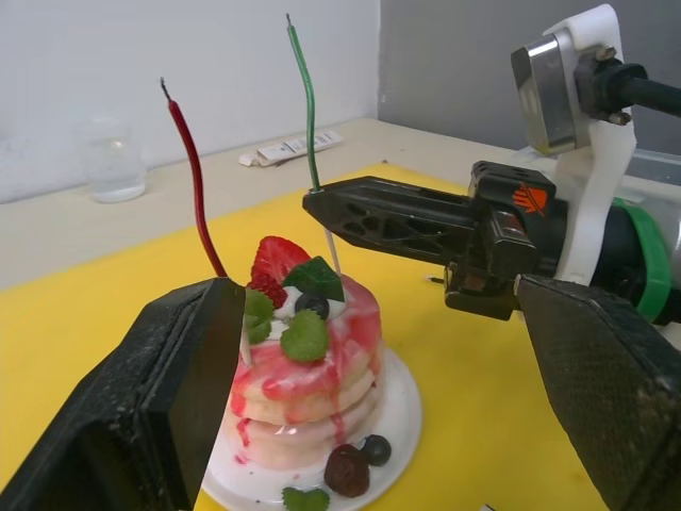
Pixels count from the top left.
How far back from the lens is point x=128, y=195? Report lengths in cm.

53.1 cm

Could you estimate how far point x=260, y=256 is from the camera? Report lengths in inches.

8.2 in

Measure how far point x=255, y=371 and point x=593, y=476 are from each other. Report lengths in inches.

4.8 in

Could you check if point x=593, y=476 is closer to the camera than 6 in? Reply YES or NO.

YES

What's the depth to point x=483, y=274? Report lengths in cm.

16.6 cm

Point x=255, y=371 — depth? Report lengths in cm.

16.6 cm

